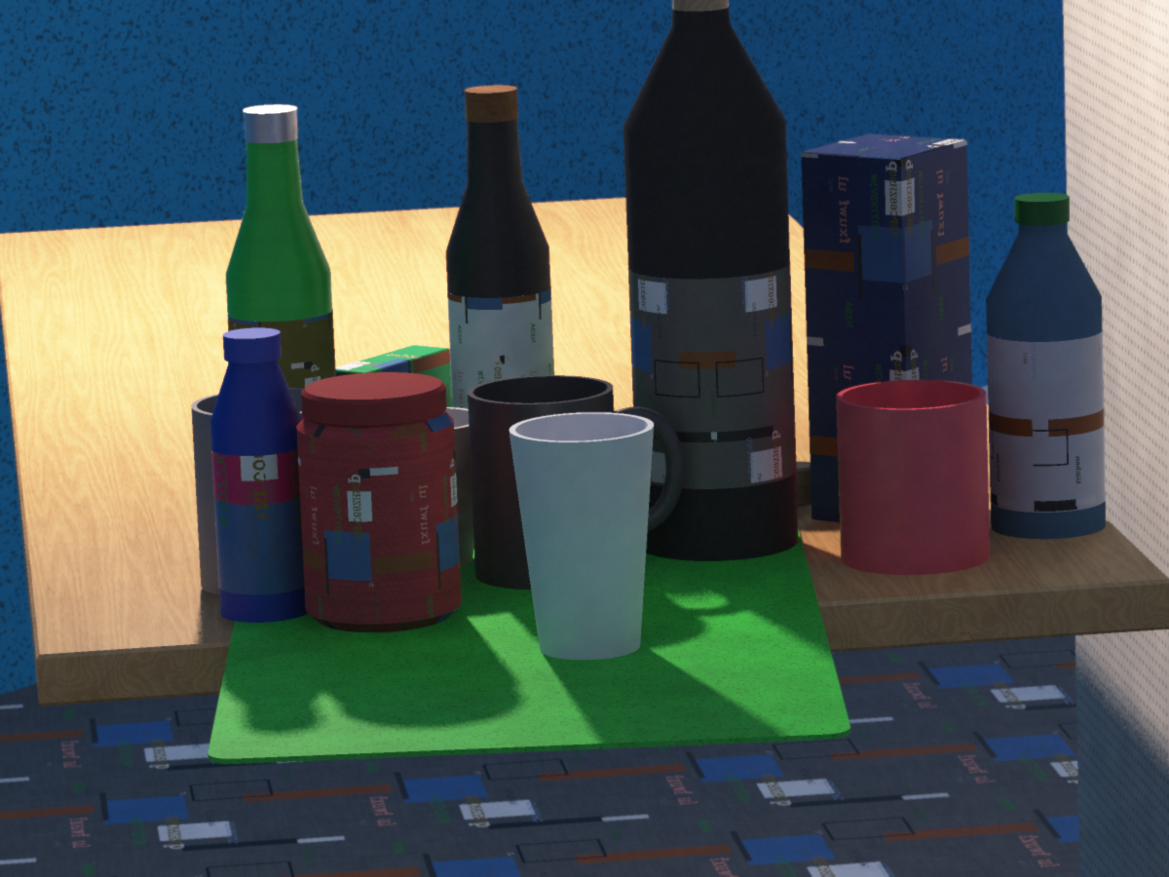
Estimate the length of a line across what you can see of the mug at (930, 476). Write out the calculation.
Physical size ≈ 7.9 cm
Edges: (839, 479), (987, 475)
Size in the image = √((987 − 839)² + (479 − 475)²) = 148 px
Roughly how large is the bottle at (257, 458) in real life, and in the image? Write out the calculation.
Physical size ≈ 15.3 cm
Edges: (253, 328), (262, 621)
Size in the image = √((262 − 253)² + (621 − 328)²) = 293 px
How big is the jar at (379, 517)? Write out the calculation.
Physical size ≈ 13.6 cm
Edges: (373, 373), (384, 631)
Size in the image = √((384 − 373)² + (631 − 373)²) = 258 px
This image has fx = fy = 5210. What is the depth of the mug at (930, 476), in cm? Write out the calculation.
Depth = focal length × physical size ÷ size in the image = 5210 × 7.9 ÷ 148 = 278.1 cm
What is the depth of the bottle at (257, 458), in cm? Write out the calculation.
Depth = focal length × physical size ÷ size in the image = 5210 × 15.3 ÷ 293 = 272.1 cm
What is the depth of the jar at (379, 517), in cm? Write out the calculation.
Depth = focal length × physical size ÷ size in the image = 5210 × 13.6 ÷ 258 = 274.6 cm
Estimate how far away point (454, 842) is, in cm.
546.3
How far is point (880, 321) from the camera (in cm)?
286.8
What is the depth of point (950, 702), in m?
5.946
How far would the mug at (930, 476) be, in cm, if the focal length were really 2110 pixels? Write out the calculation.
Depth = focal length × physical size ÷ size in the image = 2110 × 7.9 ÷ 148 = 112.6 cm
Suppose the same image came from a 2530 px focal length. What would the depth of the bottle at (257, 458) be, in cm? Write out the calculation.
Depth = focal length × physical size ÷ size in the image = 2530 × 15.3 ÷ 293 = 132.1 cm
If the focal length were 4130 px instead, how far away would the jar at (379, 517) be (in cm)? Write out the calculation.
Depth = focal length × physical size ÷ size in the image = 4130 × 13.6 ÷ 258 = 217.7 cm
